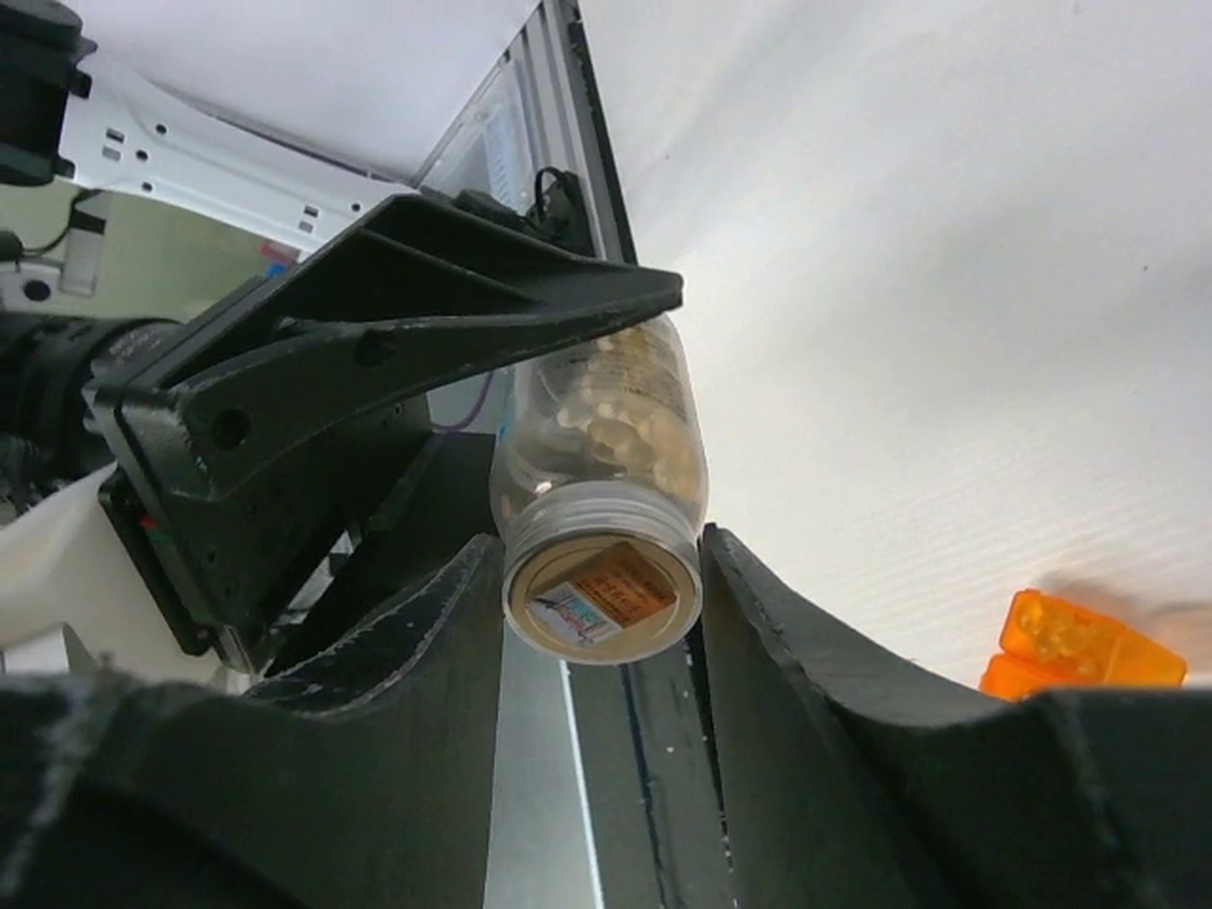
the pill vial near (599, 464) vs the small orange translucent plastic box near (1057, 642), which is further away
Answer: The small orange translucent plastic box is more distant.
